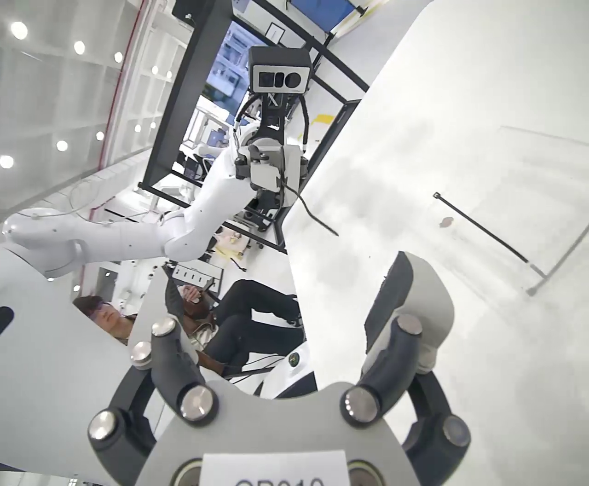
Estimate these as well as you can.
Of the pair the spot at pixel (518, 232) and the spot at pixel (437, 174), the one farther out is the spot at pixel (437, 174).
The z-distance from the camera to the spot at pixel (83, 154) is 112.3 inches.
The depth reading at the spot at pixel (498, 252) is 7.2 inches.
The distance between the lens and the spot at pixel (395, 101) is 15.8 inches.
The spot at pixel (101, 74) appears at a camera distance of 100.2 inches.
